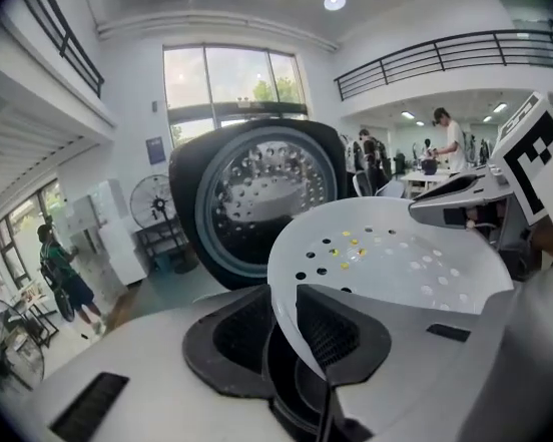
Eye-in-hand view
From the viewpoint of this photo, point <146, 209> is 206 centimetres away.
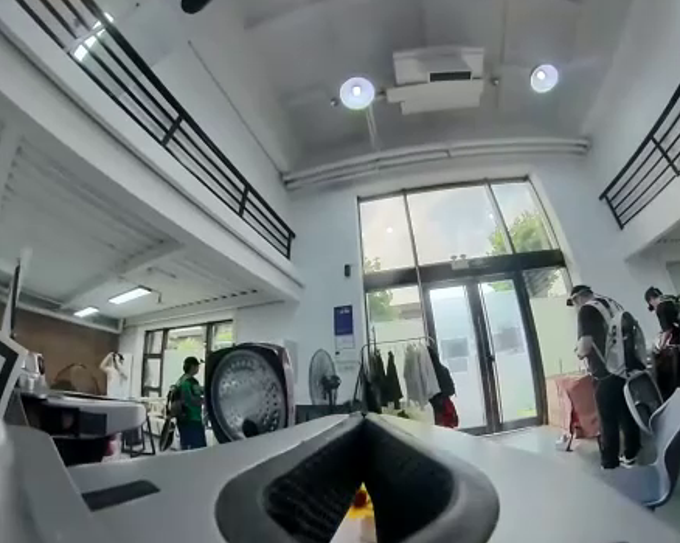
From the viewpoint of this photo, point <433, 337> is 320 centimetres away.
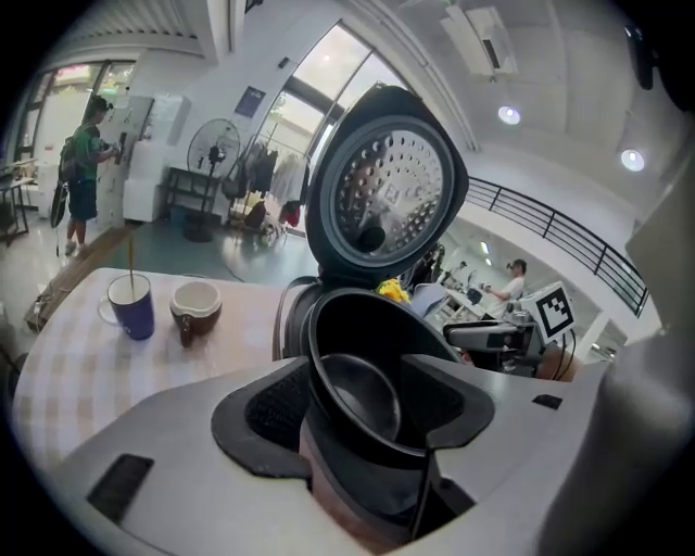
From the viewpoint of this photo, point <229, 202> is 204 centimetres away.
